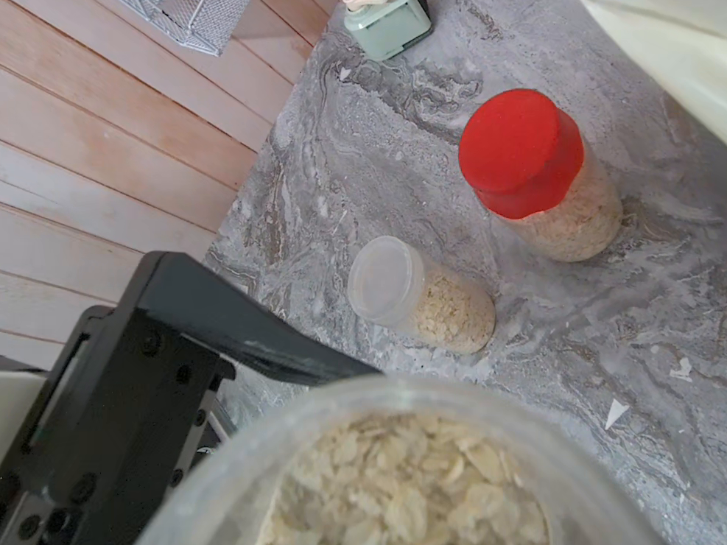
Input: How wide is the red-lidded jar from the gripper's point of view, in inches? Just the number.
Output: 2.6
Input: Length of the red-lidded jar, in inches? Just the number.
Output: 5.1
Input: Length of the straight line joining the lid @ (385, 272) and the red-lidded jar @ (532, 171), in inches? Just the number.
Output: 4.5
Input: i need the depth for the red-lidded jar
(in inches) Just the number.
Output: 10.7
